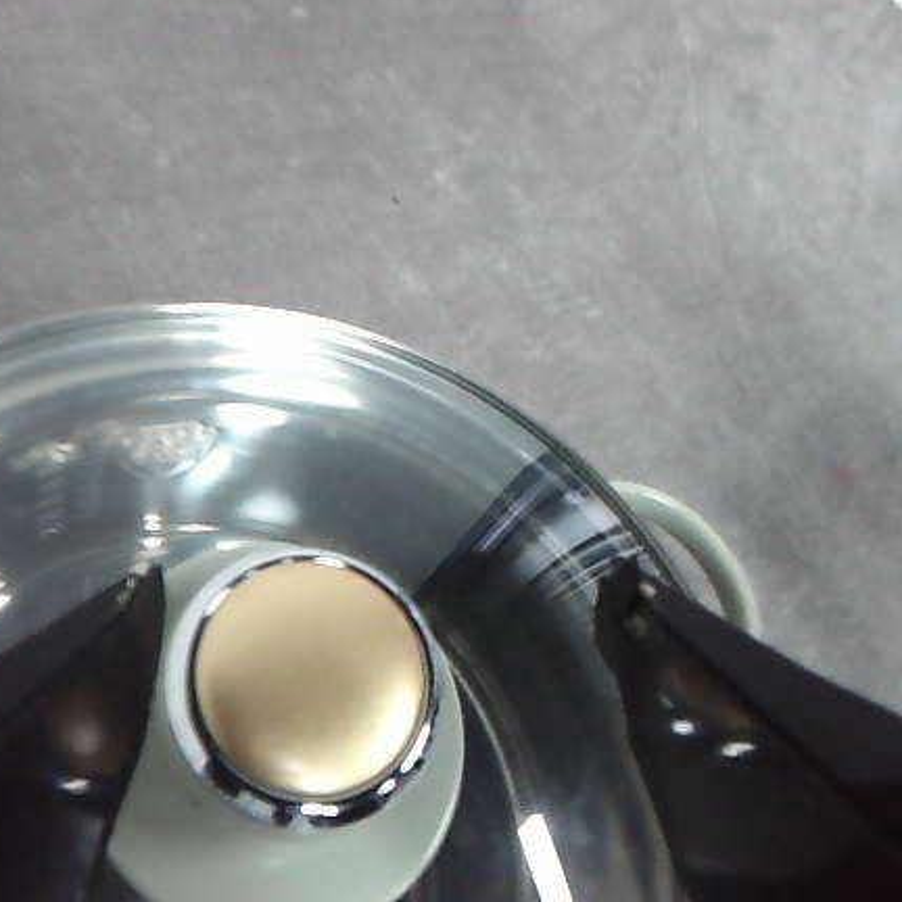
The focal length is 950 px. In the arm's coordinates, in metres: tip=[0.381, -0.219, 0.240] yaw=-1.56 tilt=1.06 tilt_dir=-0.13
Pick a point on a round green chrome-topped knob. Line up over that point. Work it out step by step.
Round green chrome-topped knob: at (312, 679)
Where the gripper would land: (340, 676)
Gap right in the image ≈ -0.005 m
Gap up in the image ≈ -0.001 m
Image right, in the arm's axes = (cos(yaw), sin(yaw)) = (cos(-1.56), sin(-1.56)) = (0.011, -1.000)
Image up, in the arm's axes = (-sin(yaw), cos(yaw)) = (1.000, 0.011)
Move = gap right * image right + gap up * image up = -0.005 * (0.011, -1.000) + (-0.001) * (1.000, 0.011) = (-0.001, 0.005) m
Target = tip + move = (0.381, -0.219) + (-0.001, 0.005) = (0.380, -0.214) m
Distance to move = sqrt((-0.001)^2 + 0.005^2) = 0.005 m
Lined up before moving (within 0.02 m)? 0.005 < 0.02, so yes
